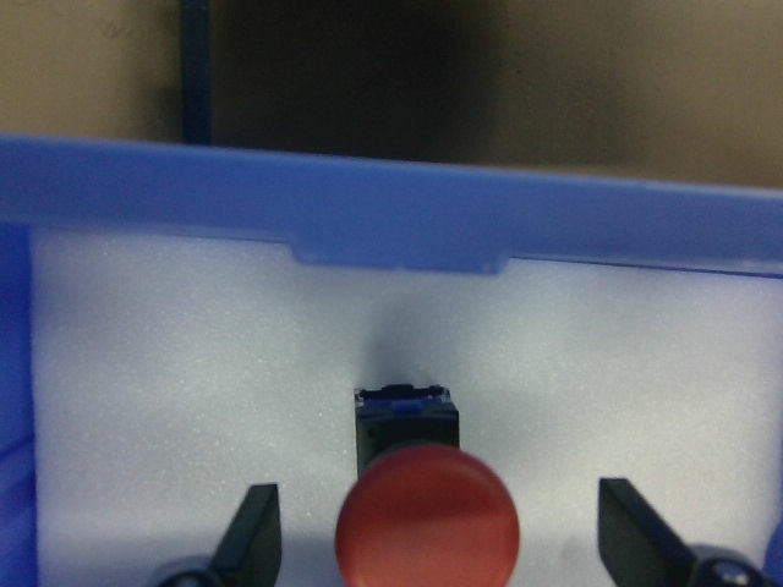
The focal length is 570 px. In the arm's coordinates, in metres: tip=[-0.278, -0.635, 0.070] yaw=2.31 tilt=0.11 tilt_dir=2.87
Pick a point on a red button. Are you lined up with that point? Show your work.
Red button: at (428, 519)
Going straight down, the gripper lands at: (435, 498)
Error right in the image ~ -0.005 m
Error up in the image ~ 0.008 m (measured parallel to the ground, though from here the point appears below the landing spot)
Image right, in the arm's axes = (cos(yaw), sin(yaw)) = (cos(2.31), sin(2.31)) = (-0.674, 0.739)
Image up, in the arm's axes = (-sin(yaw), cos(yaw)) = (-0.739, -0.674)
Move = error right * image right + error up * image up = -0.005 * (-0.674, 0.739) + 0.008 * (-0.739, -0.674) = (-0.003, -0.009) m
Goal = tip + move = (-0.278, -0.635) + (-0.003, -0.009) = (-0.281, -0.644) m
Length of the move = sqrt((-0.003)**2 + (-0.009)**2) = 0.009 m
Lined up (within 0.02 m)? 0.009 < 0.02, so yes
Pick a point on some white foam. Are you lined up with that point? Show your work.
White foam: at (202, 363)
Going straight down, the gripper lands at: (435, 498)
Error right in the image ~ -0.072 m
Error up in the image ~ 0.034 m
Image right, in the arm's axes = (cos(yaw), sin(yaw)) = (cos(2.31), sin(2.31)) = (-0.674, 0.739)
Image up, in the arm's axes = (-sin(yaw), cos(yaw)) = (-0.739, -0.674)
Move = error right * image right + error up * image up = -0.072 * (-0.674, 0.739) + 0.034 * (-0.739, -0.674) = (0.023, -0.076) m
Goal = tip + move = (-0.278, -0.635) + (0.023, -0.076) = (-0.255, -0.711) m
Length of the move = sqrt(0.023**2 + (-0.076)**2) = 0.079 m
Lined up (within 0.02 m)? 0.079 >= 0.02, so no
